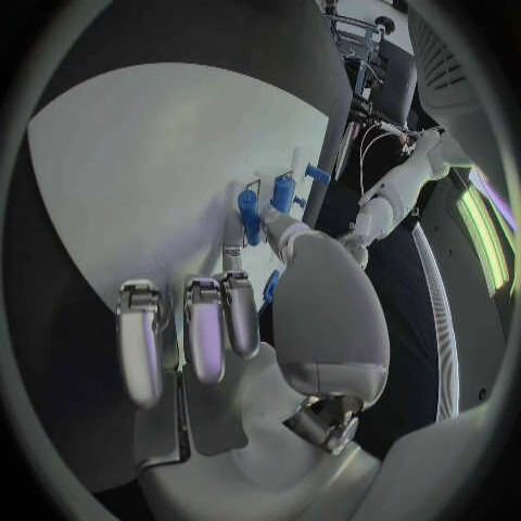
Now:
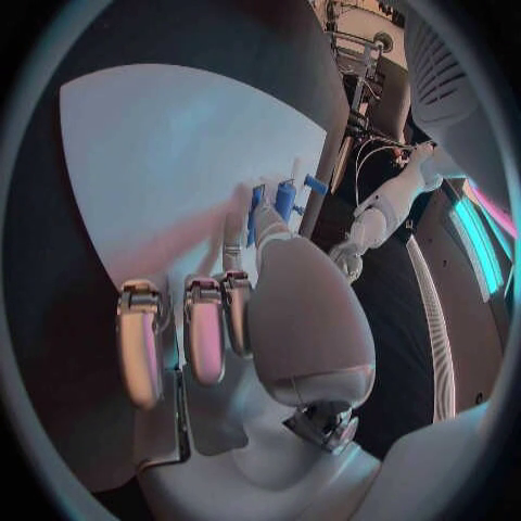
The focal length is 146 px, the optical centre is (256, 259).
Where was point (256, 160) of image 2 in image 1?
[251, 153]
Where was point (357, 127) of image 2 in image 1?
[361, 112]
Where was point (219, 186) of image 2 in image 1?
[210, 185]
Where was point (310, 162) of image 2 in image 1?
[311, 151]
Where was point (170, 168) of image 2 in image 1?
[154, 174]
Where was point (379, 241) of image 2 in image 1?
[386, 231]
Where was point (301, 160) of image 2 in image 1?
[300, 149]
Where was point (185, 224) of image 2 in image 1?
[175, 229]
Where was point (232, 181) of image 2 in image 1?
[225, 179]
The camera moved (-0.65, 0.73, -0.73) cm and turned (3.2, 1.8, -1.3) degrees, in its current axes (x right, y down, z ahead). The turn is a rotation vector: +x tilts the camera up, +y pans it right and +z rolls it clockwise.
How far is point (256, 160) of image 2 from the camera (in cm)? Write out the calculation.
In image 1: (251, 153)
Lens distortion: too large to triangulate
Estimated depth ~ 12.4 cm
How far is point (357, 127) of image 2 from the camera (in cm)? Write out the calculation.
In image 1: (361, 112)
Lens distortion: too large to triangulate
Estimated depth ~ 52.0 cm
